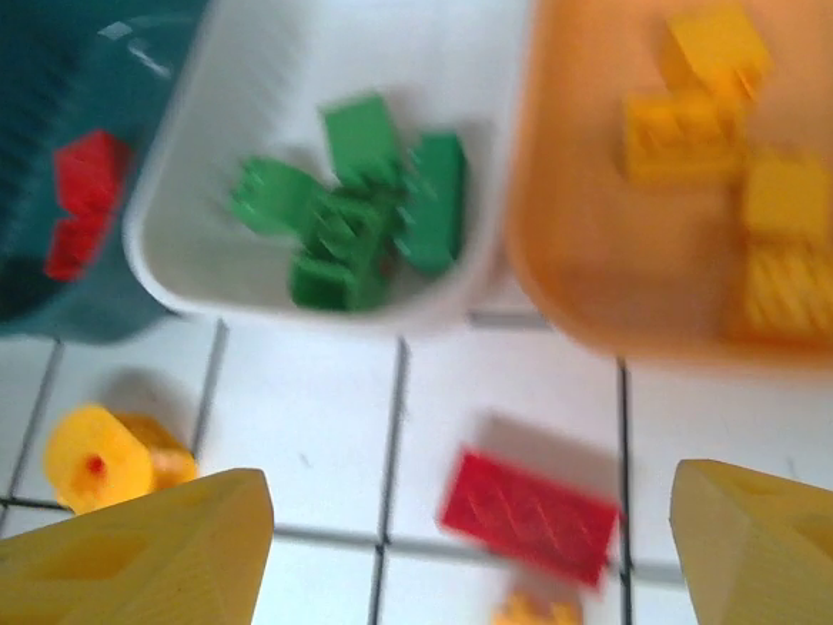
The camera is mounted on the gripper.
If the arm is centered on the red lego located at [531, 518] and needs to be centered on the yellow brick located at [715, 50], does it move left or right in the camera view?
right
In the picture, is moving to the orange container located at [629, 267] from the centre a move towards or away from the left edge?
away from
If the yellow brick located at [715, 50] and the red lego located at [531, 518] traded places, would the red lego located at [531, 518] end up to the right or left of the yellow brick located at [715, 50]?
right
Say someone nudges the orange container located at [629, 267] straight toward the middle of the picture. Would it slide right or left?
left
